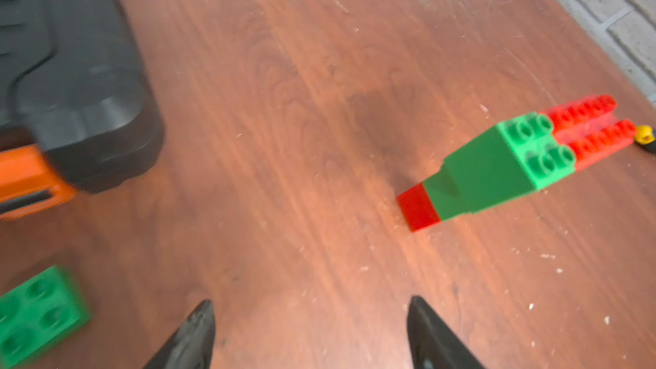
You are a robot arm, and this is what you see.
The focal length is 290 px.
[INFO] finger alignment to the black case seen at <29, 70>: Left 5.4 inches, up 2.2 inches
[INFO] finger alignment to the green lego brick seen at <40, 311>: Left 5.5 inches, down 1.9 inches
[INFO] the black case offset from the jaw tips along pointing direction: 3.0 inches
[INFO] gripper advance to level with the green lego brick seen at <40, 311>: 1.3 inches
